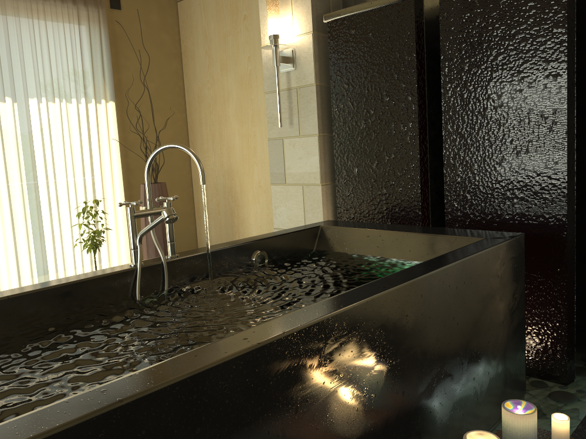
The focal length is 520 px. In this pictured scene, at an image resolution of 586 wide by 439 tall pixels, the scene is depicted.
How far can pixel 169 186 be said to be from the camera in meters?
4.61

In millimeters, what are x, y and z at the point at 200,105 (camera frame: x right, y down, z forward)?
(-806, -1001, 4528)

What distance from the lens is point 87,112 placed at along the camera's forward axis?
4.00 m

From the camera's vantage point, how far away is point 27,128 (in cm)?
371

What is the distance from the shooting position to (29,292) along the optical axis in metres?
1.70

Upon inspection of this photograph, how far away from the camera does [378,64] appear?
286cm

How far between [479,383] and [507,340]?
0.27 m

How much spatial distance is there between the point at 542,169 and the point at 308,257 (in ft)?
3.72

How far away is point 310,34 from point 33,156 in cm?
216

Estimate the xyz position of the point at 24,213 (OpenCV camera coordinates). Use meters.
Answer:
(-1.92, -0.04, 3.72)

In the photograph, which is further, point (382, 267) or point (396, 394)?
point (382, 267)

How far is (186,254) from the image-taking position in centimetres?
217

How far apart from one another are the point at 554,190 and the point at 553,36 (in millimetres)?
665

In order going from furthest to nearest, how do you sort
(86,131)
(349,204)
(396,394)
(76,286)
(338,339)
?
(86,131) → (349,204) → (76,286) → (396,394) → (338,339)

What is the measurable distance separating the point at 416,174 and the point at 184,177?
8.33ft

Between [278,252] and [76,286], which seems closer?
[76,286]

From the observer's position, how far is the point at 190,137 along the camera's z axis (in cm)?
470

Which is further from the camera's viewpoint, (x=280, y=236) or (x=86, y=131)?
(x=86, y=131)

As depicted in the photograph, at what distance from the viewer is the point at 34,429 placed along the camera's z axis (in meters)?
0.81

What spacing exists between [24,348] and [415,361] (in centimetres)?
115

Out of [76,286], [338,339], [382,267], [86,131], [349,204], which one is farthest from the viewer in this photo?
[86,131]

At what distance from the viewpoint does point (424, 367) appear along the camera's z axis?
1.63 metres

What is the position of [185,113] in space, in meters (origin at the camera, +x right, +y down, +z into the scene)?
(-0.98, -0.96, 4.68)
